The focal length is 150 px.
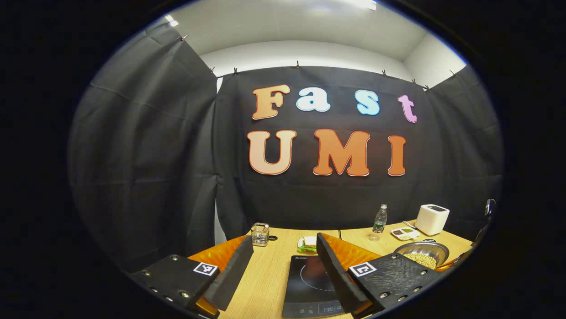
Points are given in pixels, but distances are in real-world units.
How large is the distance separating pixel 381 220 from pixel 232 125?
4.129 ft

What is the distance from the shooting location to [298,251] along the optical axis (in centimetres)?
54.5

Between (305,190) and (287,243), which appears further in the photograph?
(305,190)

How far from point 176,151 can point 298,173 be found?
798 millimetres

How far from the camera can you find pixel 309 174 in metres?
0.925

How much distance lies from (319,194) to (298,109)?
70.0 centimetres

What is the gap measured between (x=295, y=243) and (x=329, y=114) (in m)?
0.951

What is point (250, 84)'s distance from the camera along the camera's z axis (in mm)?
1159

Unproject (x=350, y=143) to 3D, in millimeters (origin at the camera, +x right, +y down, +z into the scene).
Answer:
(450, -128, 905)

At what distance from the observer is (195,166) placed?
87.0 centimetres

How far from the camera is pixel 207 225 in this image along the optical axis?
0.848m

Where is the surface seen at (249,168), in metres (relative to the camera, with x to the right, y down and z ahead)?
(-0.241, 0.073, 1.018)

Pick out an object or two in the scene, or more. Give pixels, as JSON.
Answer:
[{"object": "cooktop", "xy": [306, 288]}, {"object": "pot", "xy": [424, 250]}]

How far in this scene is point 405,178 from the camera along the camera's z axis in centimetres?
78.9

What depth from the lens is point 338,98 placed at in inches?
38.43

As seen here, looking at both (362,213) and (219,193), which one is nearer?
(362,213)

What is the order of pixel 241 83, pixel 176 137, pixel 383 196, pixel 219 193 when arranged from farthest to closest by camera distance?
pixel 241 83 > pixel 219 193 > pixel 383 196 > pixel 176 137

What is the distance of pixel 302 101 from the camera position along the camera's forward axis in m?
1.026
